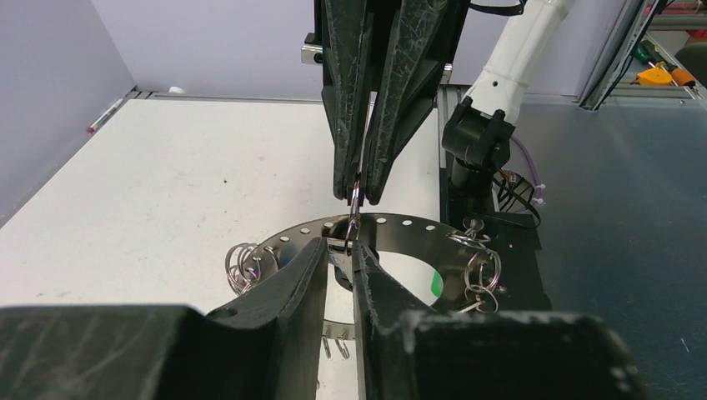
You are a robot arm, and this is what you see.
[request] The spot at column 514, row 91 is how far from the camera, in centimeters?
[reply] It's roughly 44.5 cm from the lens.
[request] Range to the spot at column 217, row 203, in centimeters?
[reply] Estimated at 59.2 cm.
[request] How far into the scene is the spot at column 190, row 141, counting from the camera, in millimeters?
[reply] Approximately 712 mm.
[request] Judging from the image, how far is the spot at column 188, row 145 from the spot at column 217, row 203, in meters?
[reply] ~0.187 m
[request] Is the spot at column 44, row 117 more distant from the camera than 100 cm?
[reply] No
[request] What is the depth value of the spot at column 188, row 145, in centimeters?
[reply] That's 70.4 cm.
